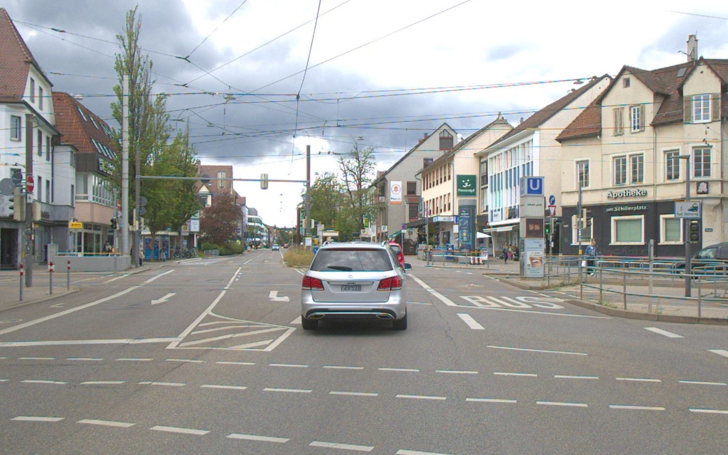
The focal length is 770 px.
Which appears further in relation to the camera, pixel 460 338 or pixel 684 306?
pixel 684 306

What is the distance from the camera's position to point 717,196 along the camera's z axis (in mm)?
45572

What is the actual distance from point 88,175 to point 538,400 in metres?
63.8

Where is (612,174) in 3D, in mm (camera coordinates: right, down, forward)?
(16638, -3378, 51393)

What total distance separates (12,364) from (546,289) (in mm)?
18702

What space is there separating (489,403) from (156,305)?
45.8ft

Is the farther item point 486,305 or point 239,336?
point 486,305

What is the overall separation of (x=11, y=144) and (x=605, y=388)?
146 ft

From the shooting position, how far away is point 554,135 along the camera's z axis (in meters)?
60.8

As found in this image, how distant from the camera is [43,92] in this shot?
54.1 metres

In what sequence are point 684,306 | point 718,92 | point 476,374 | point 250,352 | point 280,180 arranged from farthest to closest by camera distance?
point 280,180, point 718,92, point 684,306, point 250,352, point 476,374

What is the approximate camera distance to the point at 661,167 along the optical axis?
159ft

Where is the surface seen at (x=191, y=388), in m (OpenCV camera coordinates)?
(-1.79, 1.59, 8.01)

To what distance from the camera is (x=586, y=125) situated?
5368cm

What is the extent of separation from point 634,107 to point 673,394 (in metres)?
45.6

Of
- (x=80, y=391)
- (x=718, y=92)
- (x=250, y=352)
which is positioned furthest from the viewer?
(x=718, y=92)

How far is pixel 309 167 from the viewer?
53.6 meters

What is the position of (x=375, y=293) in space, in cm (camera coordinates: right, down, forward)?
(19, 99, 1219)

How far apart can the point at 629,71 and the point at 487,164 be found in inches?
1024

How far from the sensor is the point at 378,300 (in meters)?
12.2

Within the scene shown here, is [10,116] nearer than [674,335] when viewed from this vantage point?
No

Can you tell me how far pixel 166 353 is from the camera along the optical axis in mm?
10648

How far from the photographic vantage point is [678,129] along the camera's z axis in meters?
47.3
